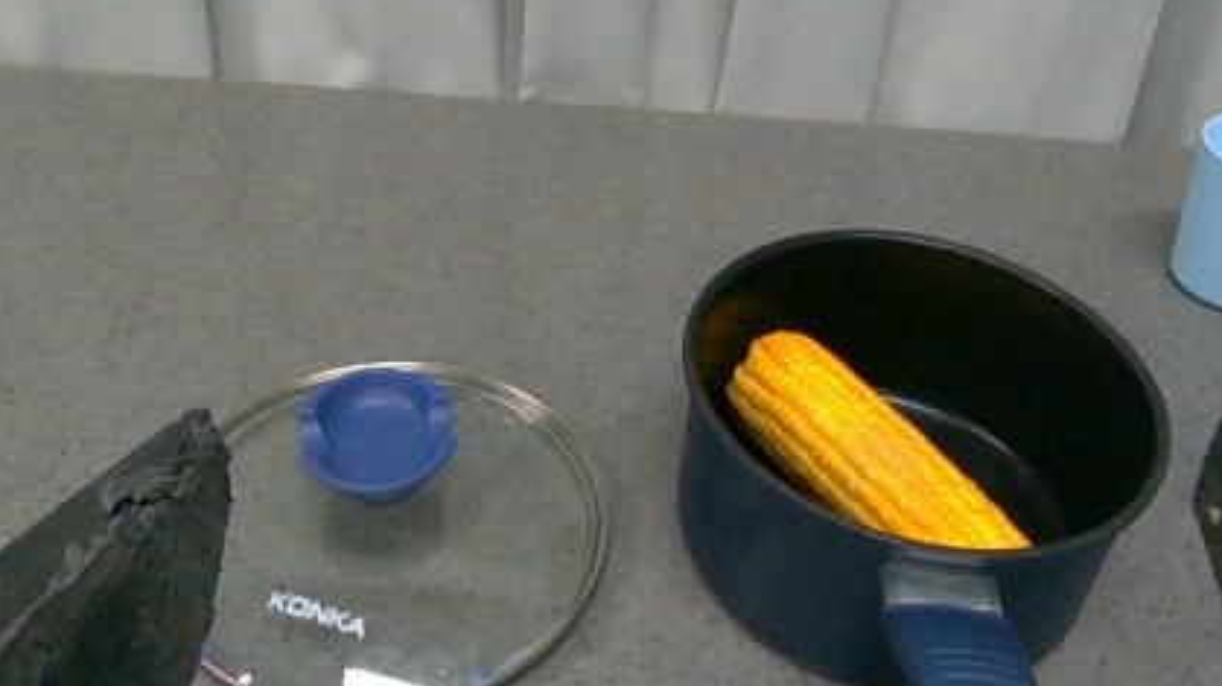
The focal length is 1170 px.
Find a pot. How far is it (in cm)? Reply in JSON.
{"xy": [1016, 380], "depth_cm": 47.1}
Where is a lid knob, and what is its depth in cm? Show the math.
Pixel: (380, 424)
Endpoints: (301, 437), (453, 437)
Size in the image = 453 − 301 = 152 px
Real size ≈ 5.3 cm
Distance = focal length × real size / size in the image = 1170 × 5.3 / 152 = 40.8 cm
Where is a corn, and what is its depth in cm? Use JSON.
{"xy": [815, 413], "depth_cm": 43.1}
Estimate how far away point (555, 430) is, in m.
0.486
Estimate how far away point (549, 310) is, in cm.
56.5
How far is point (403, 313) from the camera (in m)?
0.555
